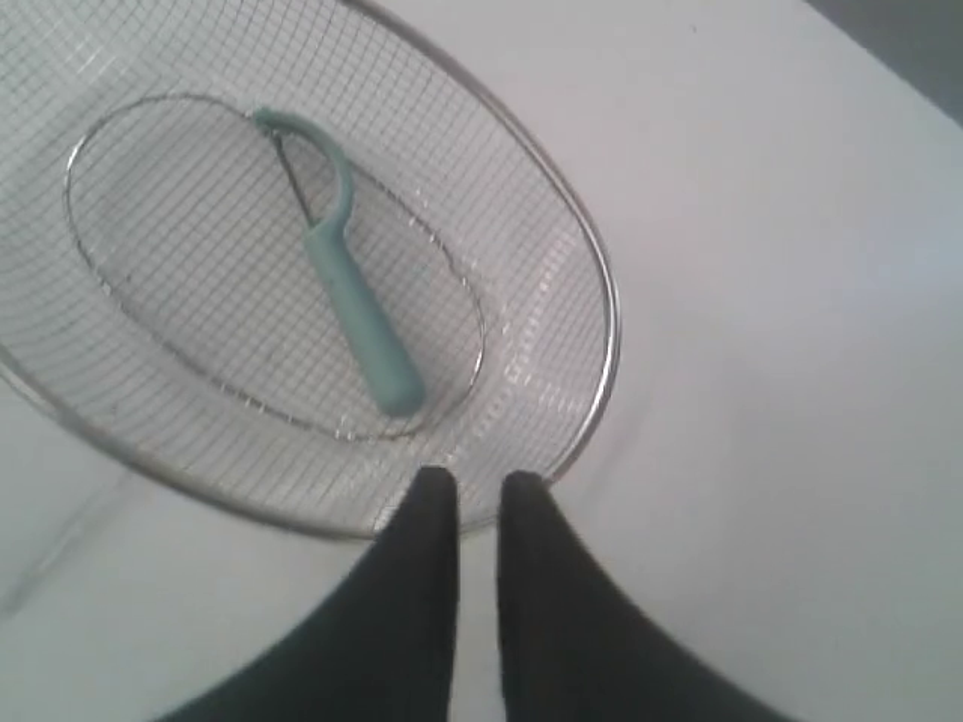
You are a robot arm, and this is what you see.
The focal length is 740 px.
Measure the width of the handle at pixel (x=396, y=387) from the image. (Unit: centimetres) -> 2.0 cm.
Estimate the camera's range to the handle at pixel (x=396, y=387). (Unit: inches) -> 12.8 in.
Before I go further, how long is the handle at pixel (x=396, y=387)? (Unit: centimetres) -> 9.6 cm.
